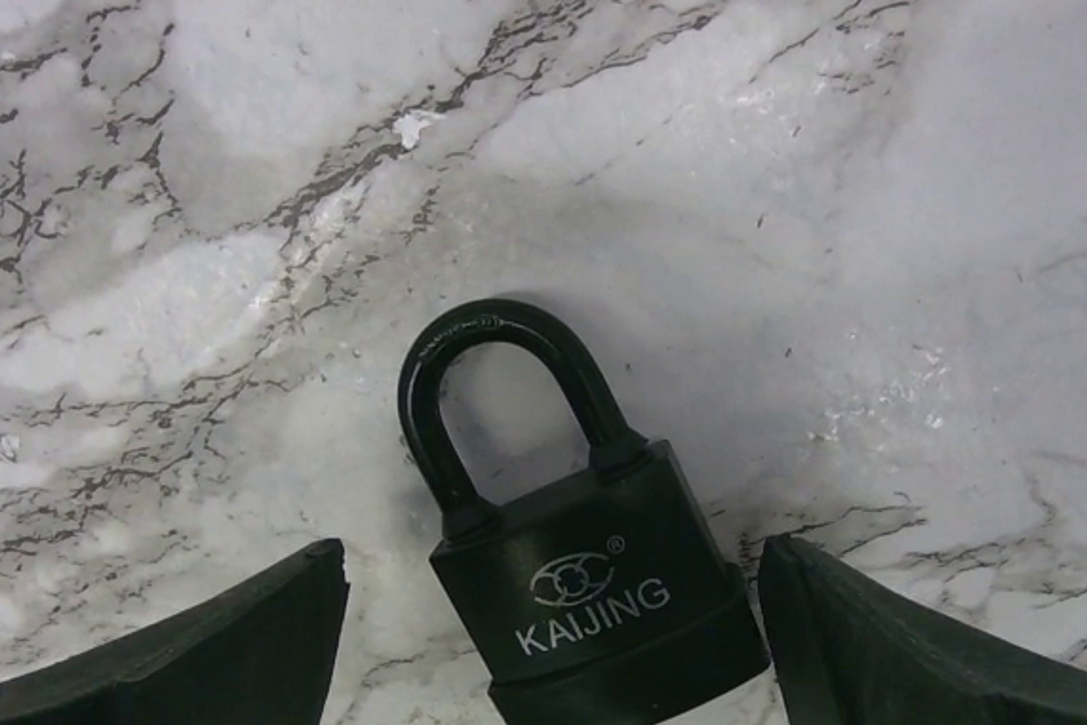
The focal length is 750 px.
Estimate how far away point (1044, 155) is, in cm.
13.6
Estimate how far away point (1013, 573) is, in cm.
16.2
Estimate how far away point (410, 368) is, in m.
0.147
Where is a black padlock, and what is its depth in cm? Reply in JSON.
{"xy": [600, 609], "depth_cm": 14.5}
